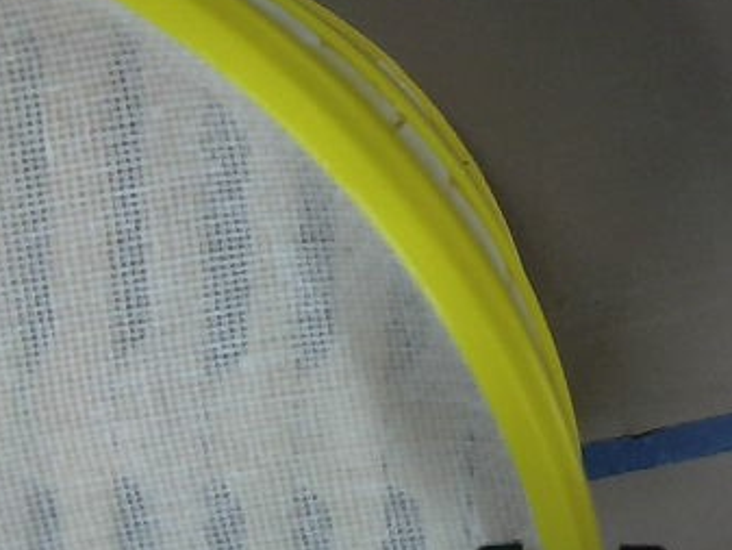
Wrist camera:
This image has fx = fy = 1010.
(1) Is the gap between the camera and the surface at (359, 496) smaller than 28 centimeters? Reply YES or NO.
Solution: YES
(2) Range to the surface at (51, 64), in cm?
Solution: 15.2
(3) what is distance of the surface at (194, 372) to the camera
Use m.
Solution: 0.161
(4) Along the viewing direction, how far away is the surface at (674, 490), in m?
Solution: 0.250
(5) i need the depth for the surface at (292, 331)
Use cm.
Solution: 15.8
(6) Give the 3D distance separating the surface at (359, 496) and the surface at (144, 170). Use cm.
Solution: 6.0
